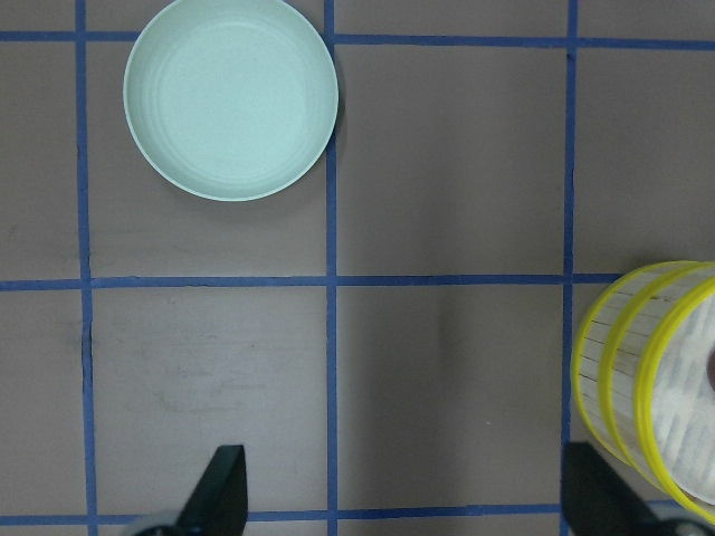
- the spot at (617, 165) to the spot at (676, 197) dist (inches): 2.8
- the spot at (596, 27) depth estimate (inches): 20.6
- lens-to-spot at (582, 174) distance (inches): 20.8
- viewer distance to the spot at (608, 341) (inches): 18.7
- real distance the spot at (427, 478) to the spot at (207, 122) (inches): 16.5
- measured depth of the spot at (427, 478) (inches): 20.8
